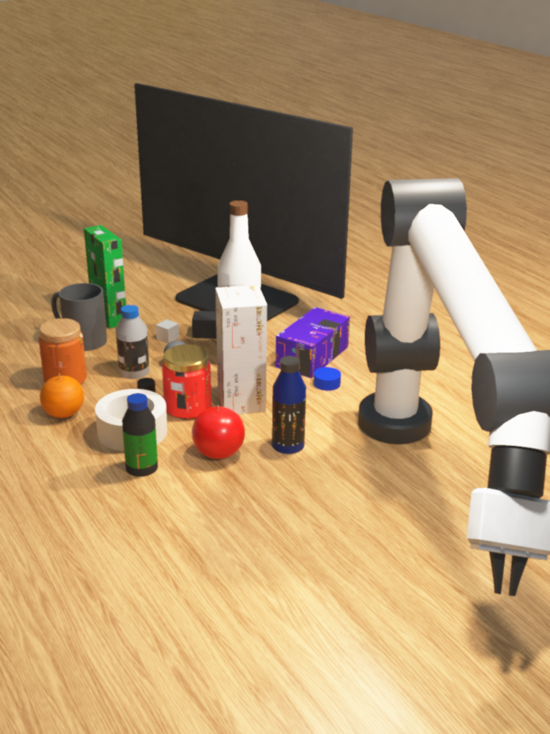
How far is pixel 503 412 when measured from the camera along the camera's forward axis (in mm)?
1046

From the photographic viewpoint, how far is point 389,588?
3.984ft

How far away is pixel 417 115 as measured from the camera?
331.0 centimetres

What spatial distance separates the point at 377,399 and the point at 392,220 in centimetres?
34.0

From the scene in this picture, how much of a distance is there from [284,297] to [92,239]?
0.413 m

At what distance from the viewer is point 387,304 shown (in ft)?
4.642

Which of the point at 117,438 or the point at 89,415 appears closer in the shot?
the point at 117,438

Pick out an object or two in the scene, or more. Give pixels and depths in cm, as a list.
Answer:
- box [241, 348]: 151.8 cm
- cylinder [327, 378]: 164.2 cm

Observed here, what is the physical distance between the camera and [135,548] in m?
1.276

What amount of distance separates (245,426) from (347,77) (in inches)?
104.35

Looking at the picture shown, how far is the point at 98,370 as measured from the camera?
170.1cm

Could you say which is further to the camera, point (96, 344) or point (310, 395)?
point (96, 344)

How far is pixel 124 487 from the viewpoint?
1.397 m

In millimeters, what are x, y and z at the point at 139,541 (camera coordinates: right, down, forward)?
(-186, 239, 1289)

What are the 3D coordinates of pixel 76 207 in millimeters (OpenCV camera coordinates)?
(-515, -414, 2451)

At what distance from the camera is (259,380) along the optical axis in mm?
1553

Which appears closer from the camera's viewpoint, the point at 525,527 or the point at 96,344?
the point at 525,527

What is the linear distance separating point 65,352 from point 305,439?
1.439 feet
